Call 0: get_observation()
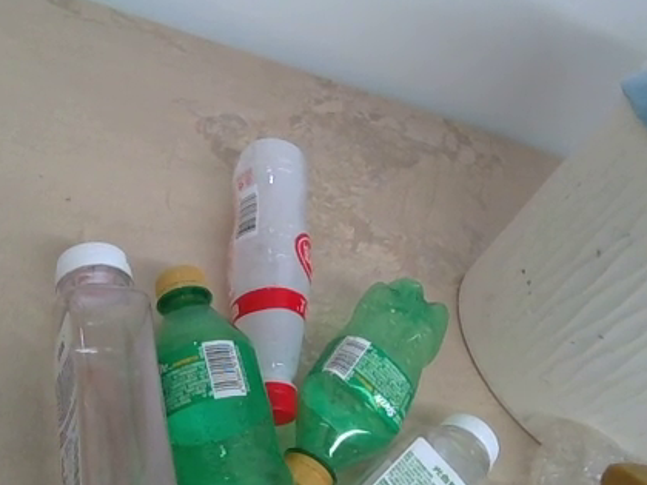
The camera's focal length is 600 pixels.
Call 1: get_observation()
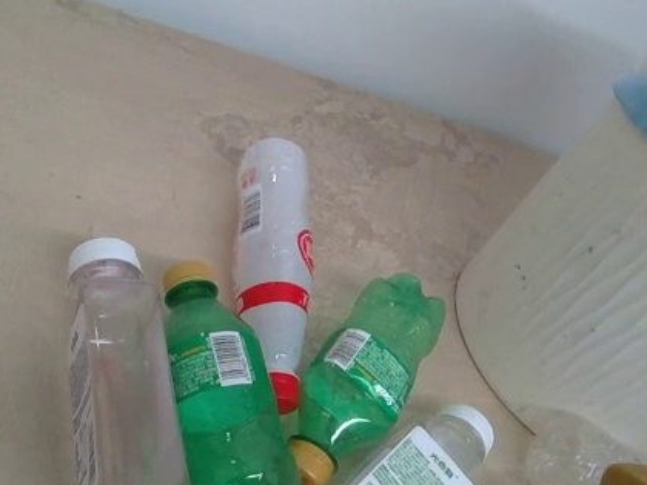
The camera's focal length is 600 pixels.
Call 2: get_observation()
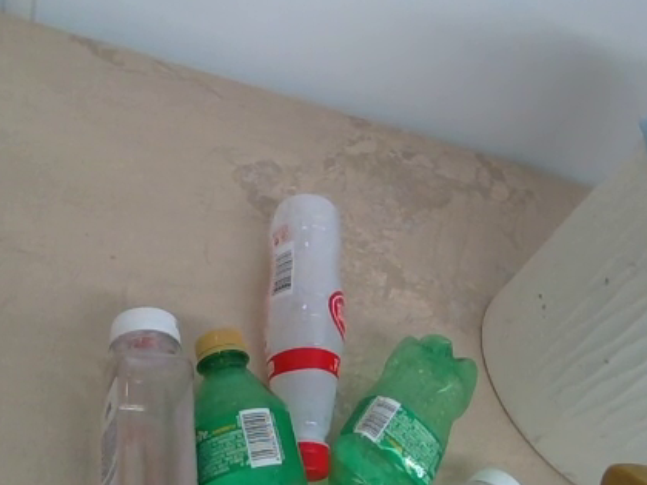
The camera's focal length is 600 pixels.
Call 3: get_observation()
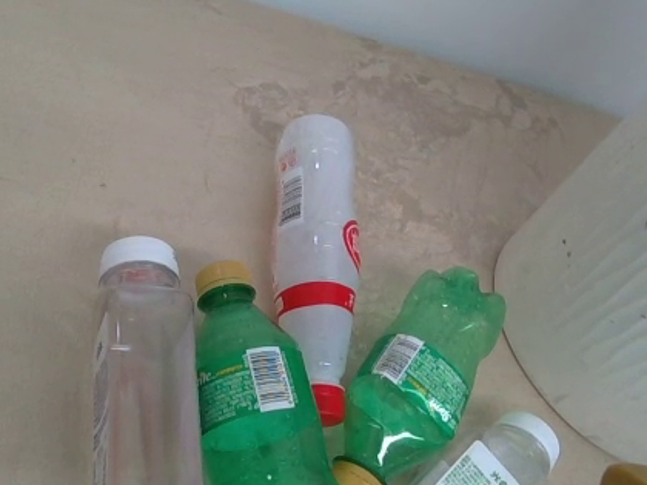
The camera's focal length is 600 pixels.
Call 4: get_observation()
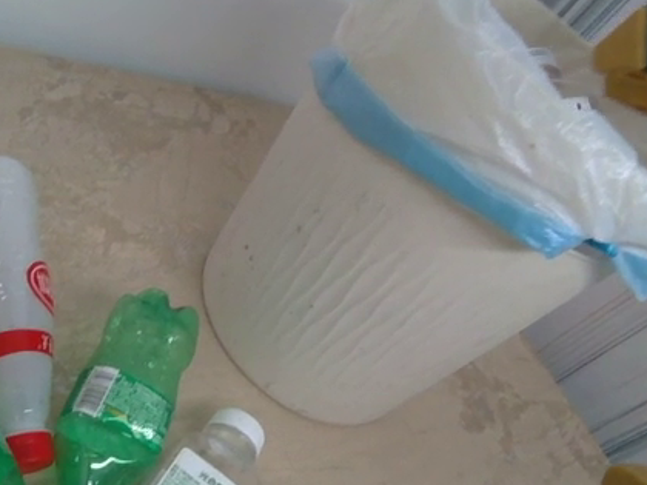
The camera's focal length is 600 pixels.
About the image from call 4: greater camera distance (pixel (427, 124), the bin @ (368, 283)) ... The bin @ (368, 283).
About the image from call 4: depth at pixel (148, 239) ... 50.6 cm.
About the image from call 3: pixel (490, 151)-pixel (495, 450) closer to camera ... Pixel (495, 450).
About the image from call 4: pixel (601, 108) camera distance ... 50.0 cm.
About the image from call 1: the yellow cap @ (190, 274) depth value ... 35.1 cm.
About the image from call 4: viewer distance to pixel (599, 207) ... 29.8 cm.
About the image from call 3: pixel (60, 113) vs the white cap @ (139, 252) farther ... Pixel (60, 113).
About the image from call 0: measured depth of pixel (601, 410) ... 40.9 cm.
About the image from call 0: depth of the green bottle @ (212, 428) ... 27.4 cm.
